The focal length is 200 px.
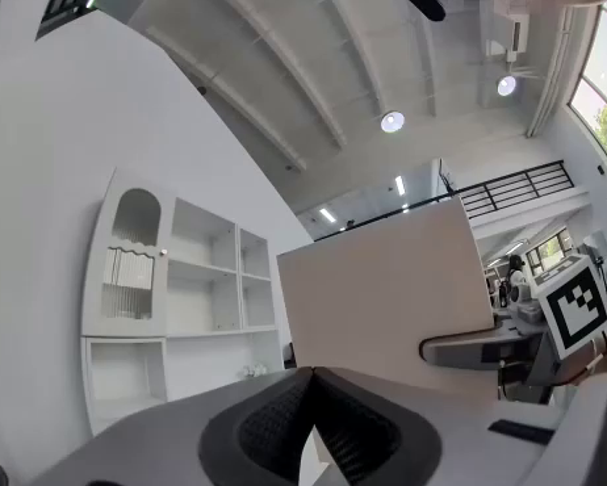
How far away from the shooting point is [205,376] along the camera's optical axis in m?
0.825

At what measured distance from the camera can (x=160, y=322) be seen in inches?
22.91

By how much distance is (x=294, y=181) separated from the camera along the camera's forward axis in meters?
5.957

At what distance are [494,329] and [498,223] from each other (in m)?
5.908

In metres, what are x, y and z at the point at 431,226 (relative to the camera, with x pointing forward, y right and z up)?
(0.189, 0.136, 0.021)

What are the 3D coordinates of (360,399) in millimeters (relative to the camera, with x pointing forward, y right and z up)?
(63, 23, -63)

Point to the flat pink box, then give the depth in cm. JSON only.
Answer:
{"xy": [382, 304], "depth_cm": 20.0}

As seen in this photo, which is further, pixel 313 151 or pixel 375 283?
pixel 313 151

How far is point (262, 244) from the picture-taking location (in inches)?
53.02

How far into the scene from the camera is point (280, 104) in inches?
165.88

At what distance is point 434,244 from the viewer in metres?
0.186

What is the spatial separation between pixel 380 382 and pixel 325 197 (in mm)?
5783

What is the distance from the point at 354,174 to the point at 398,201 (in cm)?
226.1

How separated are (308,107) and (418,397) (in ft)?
17.827

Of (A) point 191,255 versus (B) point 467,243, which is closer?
(B) point 467,243

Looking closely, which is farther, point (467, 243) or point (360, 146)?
point (360, 146)

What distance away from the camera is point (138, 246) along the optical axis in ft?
1.995

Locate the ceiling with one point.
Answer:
(292, 54)

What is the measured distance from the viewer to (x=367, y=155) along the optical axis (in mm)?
5353
